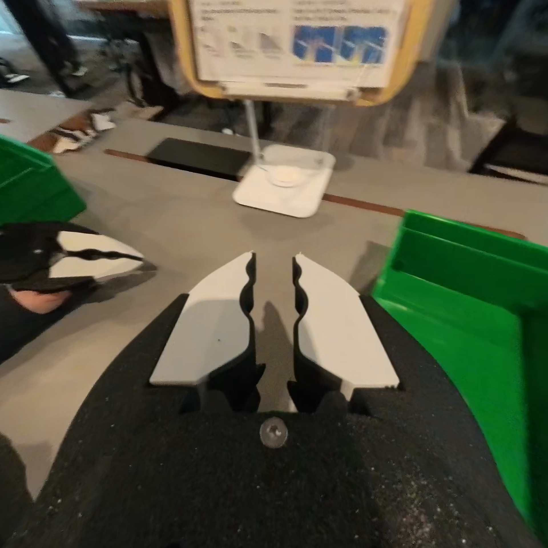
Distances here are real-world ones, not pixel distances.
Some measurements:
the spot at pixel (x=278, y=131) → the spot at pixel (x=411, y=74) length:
1837 mm
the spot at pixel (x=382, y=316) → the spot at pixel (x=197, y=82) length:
470 mm
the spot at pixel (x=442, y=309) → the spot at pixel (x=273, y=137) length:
1962 mm
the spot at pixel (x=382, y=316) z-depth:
83 mm
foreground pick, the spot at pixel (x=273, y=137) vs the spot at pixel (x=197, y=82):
the spot at pixel (x=197, y=82)
